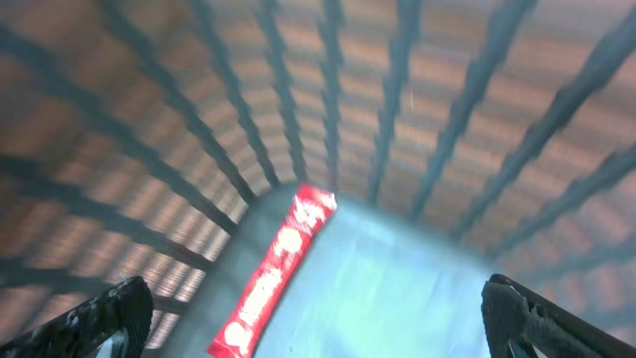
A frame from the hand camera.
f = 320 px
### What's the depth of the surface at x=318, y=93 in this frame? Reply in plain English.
Depth: 18.5 centimeters.

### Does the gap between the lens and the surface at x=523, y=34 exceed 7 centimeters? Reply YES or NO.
YES.

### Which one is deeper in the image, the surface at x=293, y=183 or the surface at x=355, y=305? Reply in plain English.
It would be the surface at x=293, y=183.

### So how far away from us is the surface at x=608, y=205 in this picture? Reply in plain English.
Approximately 14.7 centimeters.

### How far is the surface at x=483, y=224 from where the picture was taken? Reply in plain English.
Around 22.3 centimeters.

